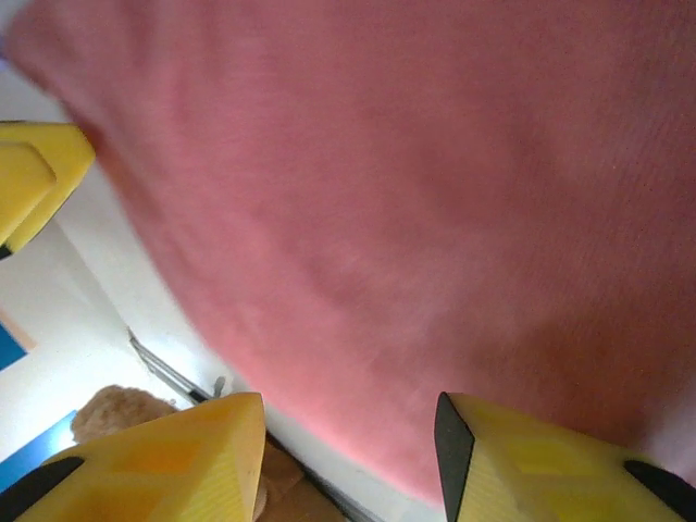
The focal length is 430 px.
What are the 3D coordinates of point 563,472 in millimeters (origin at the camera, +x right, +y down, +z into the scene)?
(32, 31, 62)

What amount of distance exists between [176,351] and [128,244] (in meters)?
0.18

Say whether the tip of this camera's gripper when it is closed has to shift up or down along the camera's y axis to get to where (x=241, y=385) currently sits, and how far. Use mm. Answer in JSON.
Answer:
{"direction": "down", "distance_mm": 83}

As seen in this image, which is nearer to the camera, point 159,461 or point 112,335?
point 159,461

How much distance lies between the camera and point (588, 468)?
0.203 feet

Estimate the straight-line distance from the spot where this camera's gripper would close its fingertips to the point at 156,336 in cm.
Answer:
54.4

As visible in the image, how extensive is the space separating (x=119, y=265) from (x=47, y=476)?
1.538 feet

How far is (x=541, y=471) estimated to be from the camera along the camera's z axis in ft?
0.20

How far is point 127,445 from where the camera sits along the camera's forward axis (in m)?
0.07

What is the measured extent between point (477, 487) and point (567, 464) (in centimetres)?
1.4

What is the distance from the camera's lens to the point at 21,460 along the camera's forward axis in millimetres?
648

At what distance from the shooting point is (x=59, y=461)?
0.206 feet

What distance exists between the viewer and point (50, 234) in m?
0.64

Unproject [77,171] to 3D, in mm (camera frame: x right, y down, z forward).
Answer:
(-116, -39, 183)

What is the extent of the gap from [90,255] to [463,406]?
60.1 cm

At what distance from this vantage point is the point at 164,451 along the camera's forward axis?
72mm

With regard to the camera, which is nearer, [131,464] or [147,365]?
[131,464]

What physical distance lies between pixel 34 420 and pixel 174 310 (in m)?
0.44

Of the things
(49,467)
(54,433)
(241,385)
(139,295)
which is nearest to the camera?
(49,467)

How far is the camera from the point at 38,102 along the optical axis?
1.118 ft

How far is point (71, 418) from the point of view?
0.69 m

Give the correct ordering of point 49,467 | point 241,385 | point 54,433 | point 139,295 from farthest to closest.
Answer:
point 54,433 → point 139,295 → point 241,385 → point 49,467

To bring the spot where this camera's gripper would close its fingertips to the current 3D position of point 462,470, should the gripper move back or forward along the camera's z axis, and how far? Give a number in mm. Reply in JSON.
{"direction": "back", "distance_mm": 20}

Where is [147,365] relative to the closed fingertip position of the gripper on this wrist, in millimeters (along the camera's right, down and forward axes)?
(-355, 153, 663)

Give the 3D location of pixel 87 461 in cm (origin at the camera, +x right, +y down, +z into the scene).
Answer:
(-3.8, 3.0, 6.3)

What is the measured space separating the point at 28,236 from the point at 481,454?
0.685 feet

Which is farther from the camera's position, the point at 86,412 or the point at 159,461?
the point at 86,412
